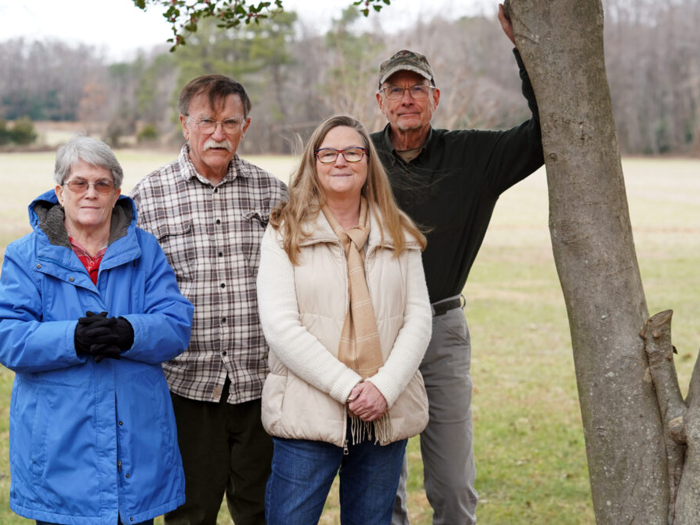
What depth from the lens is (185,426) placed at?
3697mm

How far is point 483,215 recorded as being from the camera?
3784 millimetres

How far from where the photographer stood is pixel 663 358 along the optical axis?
287 centimetres

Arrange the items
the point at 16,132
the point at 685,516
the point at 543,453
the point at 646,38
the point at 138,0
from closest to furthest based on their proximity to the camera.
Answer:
the point at 685,516
the point at 138,0
the point at 543,453
the point at 16,132
the point at 646,38

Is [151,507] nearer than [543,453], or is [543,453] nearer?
[151,507]

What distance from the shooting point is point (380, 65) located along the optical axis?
160 inches

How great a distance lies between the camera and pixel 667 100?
7237cm

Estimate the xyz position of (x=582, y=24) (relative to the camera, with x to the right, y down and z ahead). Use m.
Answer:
(0.83, -0.85, 2.87)

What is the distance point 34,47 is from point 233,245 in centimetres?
7682

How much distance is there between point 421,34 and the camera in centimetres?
2986

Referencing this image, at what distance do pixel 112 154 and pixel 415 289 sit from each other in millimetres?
1300

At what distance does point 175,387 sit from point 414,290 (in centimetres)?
124

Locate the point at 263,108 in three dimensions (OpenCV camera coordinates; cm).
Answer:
(-670, -1189, 6181)

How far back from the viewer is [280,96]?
62.1 metres

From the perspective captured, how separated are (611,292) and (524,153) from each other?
0.93 metres

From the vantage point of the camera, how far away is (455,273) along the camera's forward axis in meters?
3.78

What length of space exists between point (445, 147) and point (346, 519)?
5.77 ft

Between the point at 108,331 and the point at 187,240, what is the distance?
861 millimetres

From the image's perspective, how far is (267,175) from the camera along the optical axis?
150 inches

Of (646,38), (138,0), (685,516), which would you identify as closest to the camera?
(685,516)

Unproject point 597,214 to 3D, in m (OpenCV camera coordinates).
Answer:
(0.89, -0.17, 2.90)

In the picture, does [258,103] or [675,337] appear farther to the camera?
[258,103]

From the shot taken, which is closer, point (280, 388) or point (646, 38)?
point (280, 388)
